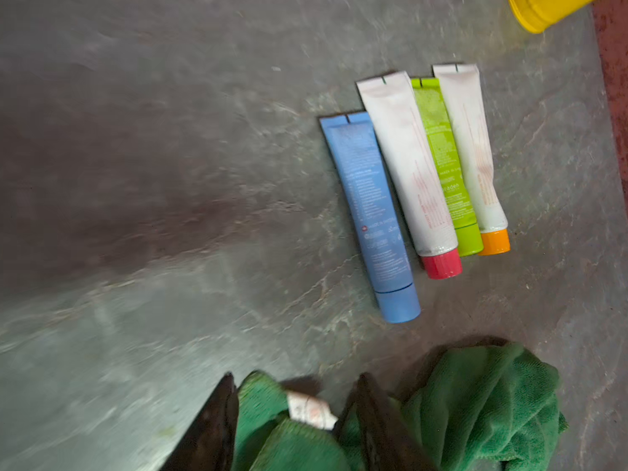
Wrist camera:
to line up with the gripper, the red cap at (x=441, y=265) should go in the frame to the left.
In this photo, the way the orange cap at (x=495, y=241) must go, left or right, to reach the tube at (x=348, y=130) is left.
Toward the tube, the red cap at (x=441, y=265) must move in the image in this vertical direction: up.
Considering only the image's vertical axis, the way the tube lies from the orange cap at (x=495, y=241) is up.
